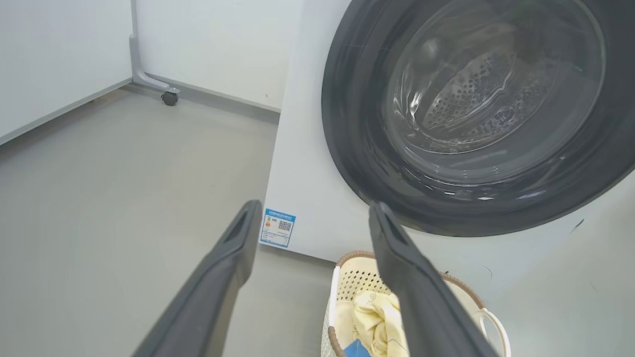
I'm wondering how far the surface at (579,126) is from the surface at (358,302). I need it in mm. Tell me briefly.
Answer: The distance of the surface at (358,302) from the surface at (579,126) is about 444 mm.
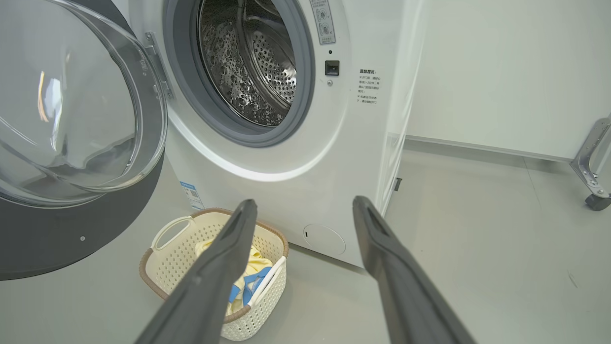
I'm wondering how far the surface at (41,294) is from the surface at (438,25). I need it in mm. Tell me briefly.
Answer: The distance of the surface at (438,25) from the surface at (41,294) is about 1348 mm.
